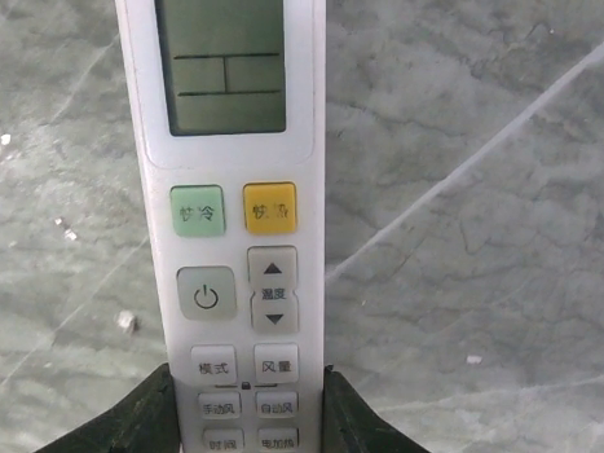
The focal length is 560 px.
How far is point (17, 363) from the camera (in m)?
0.16
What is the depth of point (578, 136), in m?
0.13
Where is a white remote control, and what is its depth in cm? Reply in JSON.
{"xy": [224, 57], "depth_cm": 9.6}
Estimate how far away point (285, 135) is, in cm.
10.2
